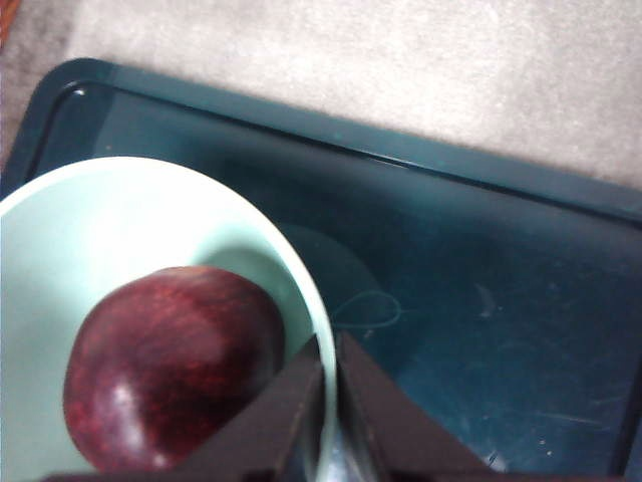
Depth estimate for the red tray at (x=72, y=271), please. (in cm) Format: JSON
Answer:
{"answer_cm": null}
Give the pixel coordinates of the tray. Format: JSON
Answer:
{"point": [482, 281]}
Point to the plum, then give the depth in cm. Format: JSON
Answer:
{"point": [170, 368], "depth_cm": 10.8}
